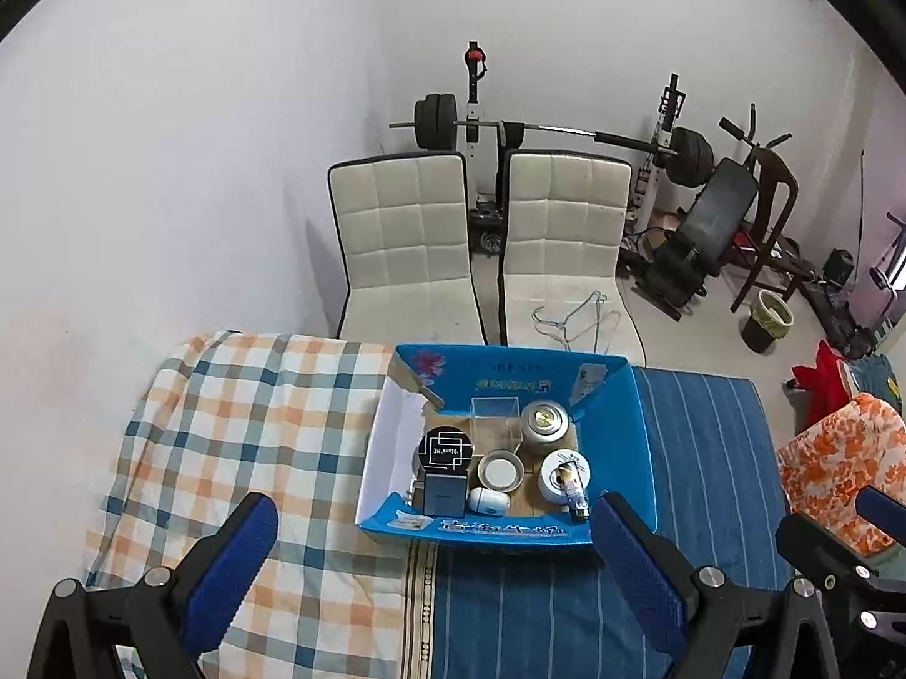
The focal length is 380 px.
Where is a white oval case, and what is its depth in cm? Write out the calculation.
Pixel: (487, 500)
Edges: (468, 497), (509, 508)
Apparent size = sqrt((509 - 468)^2 + (508 - 497)^2) = 42 px
Actual size: about 5.1 cm
Distance = focal length * actual size / apparent size = 380 * 5.1 / 42 = 46.1 cm
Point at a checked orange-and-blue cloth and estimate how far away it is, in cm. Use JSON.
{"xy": [242, 433], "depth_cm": 53.9}
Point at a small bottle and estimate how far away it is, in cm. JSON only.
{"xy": [574, 489], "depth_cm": 41.5}
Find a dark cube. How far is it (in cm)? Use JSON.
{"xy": [445, 495], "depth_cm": 43.3}
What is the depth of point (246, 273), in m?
0.82
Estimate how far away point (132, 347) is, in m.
0.50
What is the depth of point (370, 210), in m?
0.97
